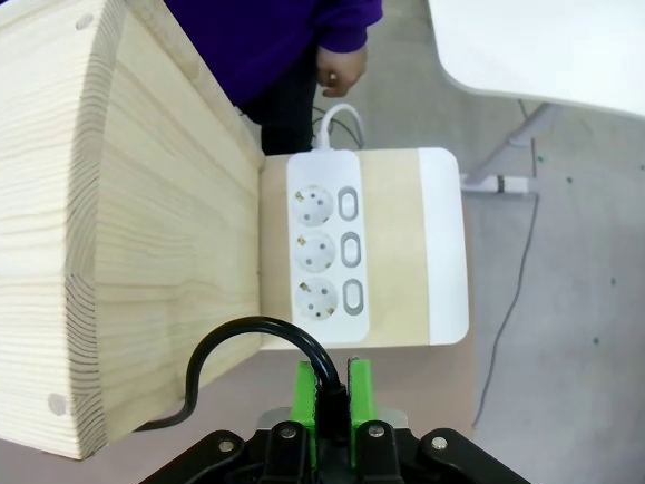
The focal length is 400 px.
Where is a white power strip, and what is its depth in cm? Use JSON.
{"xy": [325, 205], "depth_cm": 36.0}
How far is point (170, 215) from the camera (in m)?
0.195
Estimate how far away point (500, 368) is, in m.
1.301
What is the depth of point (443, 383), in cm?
43.3
